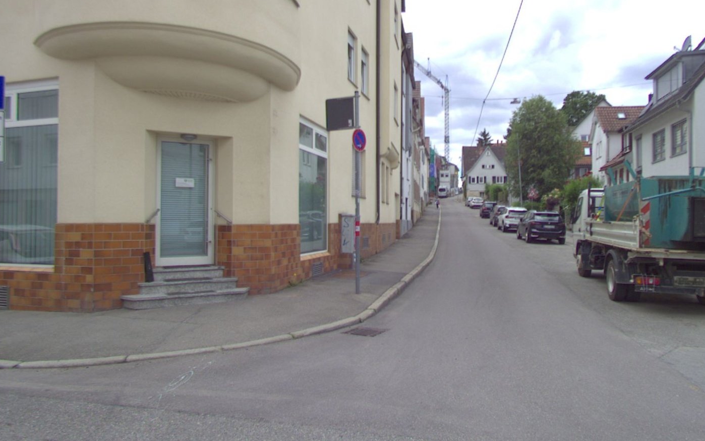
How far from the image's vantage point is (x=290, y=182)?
9963mm

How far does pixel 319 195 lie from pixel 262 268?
3728 mm

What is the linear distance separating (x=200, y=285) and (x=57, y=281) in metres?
2.02

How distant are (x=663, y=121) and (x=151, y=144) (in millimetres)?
23227

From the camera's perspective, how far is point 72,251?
7827 mm

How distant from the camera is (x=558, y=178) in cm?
4496

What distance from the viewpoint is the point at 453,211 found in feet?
215

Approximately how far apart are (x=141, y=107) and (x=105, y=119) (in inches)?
21.0

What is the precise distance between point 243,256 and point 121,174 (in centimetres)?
224

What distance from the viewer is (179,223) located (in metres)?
8.75

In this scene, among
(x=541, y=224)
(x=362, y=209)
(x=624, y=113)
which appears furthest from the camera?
(x=624, y=113)

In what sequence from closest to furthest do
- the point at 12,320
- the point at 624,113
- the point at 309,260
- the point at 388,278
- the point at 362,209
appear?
the point at 12,320 → the point at 309,260 → the point at 388,278 → the point at 362,209 → the point at 624,113

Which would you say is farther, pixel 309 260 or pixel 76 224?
pixel 309 260

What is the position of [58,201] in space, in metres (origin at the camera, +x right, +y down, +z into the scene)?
(-4.45, -0.29, 7.99)

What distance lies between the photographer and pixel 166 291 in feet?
26.7

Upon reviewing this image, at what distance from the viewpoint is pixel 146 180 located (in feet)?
27.0

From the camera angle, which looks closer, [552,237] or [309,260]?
[309,260]

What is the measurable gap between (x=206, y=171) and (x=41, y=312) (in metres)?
3.19

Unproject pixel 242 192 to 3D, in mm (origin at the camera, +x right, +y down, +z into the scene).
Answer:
(-1871, -465, 8764)

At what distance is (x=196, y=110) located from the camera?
842cm

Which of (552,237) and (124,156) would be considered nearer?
(124,156)

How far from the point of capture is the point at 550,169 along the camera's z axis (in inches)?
1754

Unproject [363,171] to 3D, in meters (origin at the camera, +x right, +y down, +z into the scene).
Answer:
(0.36, -1.47, 15.56)
